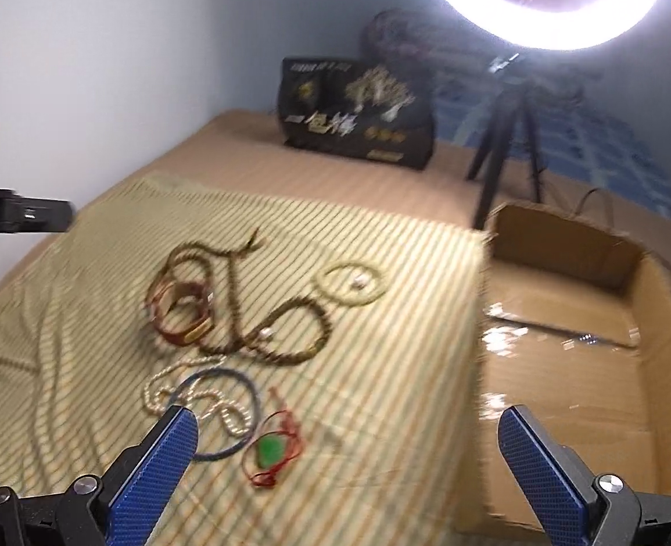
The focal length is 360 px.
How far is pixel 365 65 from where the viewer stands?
0.42 m

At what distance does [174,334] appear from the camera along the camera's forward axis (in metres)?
0.25

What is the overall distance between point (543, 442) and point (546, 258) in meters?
0.27

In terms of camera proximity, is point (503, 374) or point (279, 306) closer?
point (503, 374)

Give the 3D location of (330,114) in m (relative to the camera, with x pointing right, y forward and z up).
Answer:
(-0.009, 0.485, 0.231)

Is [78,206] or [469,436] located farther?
[78,206]

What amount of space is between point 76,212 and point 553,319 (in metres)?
0.63

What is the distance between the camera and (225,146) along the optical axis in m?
0.57

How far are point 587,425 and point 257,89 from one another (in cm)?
84.3

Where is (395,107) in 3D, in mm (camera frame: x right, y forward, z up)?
(78, 439, 222)

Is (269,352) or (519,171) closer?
(269,352)

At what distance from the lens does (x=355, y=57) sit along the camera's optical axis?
103.7 centimetres

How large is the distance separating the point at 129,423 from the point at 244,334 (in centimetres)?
11.5

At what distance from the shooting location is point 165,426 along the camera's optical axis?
0.282 ft

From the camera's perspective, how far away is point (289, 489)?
0.18m

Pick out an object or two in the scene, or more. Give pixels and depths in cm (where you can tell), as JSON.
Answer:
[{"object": "green stone", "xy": [272, 450], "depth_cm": 19.8}, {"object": "open cardboard box", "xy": [577, 377], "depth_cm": 21.5}, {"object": "blue cord ring", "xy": [222, 412]}]

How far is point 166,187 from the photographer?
46.3cm

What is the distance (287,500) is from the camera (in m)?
0.17
